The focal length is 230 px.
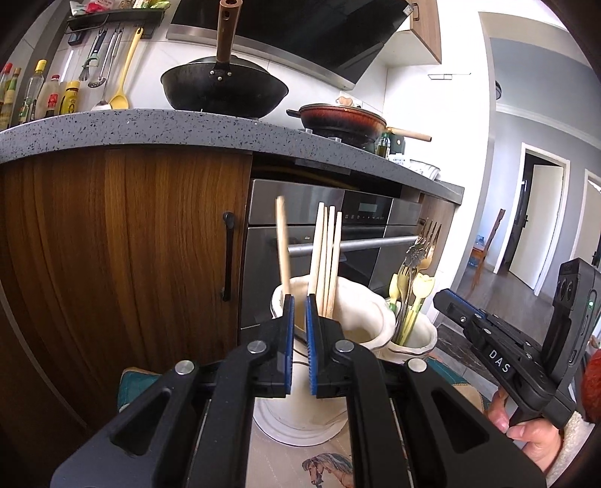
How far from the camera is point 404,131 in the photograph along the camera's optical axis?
2.473 feet

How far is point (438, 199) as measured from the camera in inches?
30.43

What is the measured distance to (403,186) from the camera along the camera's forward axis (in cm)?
74.3

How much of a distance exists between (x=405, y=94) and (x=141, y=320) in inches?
60.61

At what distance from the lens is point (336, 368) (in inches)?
2.79

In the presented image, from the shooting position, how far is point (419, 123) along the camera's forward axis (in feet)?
3.338

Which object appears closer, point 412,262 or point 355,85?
point 412,262

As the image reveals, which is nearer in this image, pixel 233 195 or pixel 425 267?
pixel 425 267

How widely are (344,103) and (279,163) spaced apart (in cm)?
55.0

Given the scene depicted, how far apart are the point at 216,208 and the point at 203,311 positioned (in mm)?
182

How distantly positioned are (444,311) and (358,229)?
14.54 inches

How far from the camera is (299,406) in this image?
5.40 inches

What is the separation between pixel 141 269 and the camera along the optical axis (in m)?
0.282

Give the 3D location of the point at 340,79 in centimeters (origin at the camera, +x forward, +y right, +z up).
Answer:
(88.8, 20.7, 80.4)

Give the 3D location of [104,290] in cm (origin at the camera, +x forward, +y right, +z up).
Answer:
(25.2, -29.0, -6.7)

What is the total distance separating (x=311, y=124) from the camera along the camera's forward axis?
0.724 m

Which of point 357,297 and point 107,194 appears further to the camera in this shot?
point 107,194

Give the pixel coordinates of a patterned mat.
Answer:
[331, 466]

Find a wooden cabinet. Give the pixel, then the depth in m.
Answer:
(124, 240), 0.254 m
